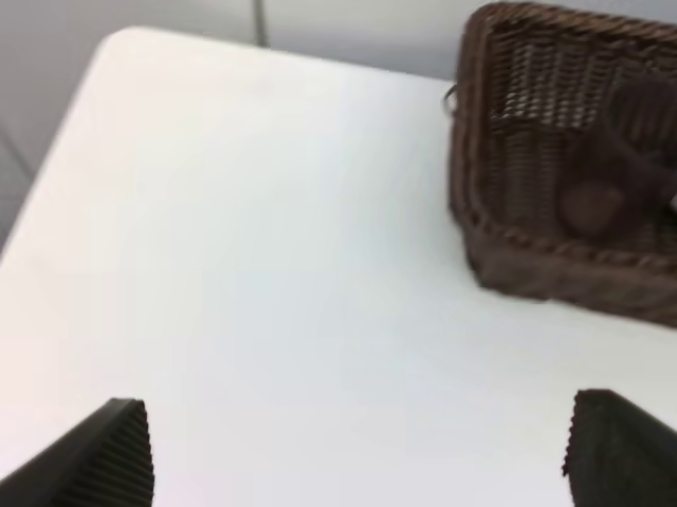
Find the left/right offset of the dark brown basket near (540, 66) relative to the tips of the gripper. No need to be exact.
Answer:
14 cm right
